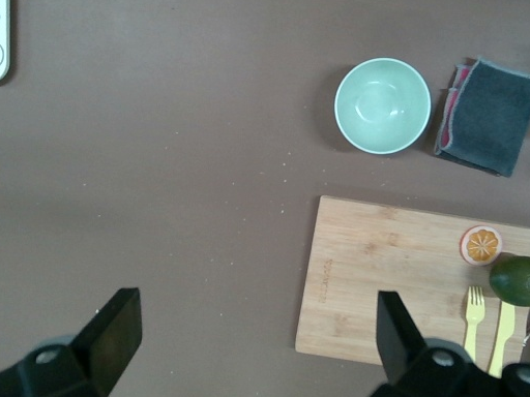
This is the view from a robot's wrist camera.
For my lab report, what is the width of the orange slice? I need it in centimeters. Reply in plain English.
The orange slice has a width of 5.6 cm.
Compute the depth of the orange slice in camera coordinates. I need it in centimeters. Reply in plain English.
The scene depth at the orange slice is 55.5 cm.
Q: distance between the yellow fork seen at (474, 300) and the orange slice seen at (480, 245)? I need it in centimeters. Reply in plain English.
The estimated distance from the orange slice seen at (480, 245) to the yellow fork seen at (474, 300) is 7.9 cm.
